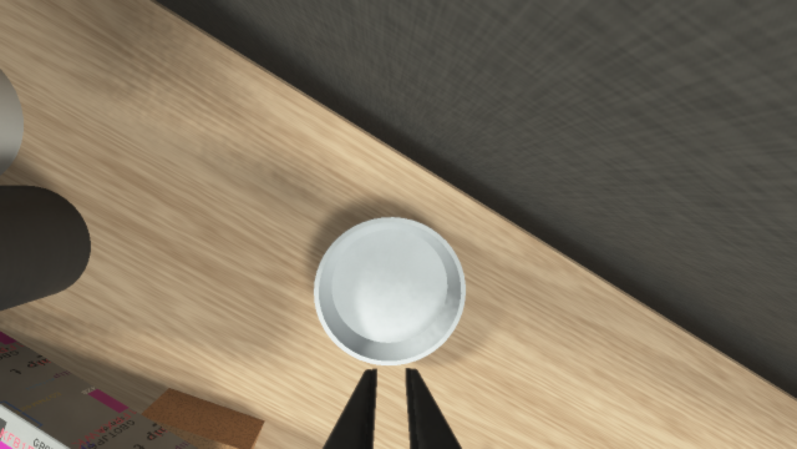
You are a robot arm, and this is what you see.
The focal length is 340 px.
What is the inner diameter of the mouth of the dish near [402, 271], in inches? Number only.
3.5

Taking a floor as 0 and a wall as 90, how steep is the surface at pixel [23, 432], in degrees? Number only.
13

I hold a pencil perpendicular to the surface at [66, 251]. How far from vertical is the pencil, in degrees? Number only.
90

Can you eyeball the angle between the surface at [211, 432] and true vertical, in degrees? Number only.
1

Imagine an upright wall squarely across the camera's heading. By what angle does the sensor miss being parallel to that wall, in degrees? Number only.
84

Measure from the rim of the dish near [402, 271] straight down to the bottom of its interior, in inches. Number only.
0.5

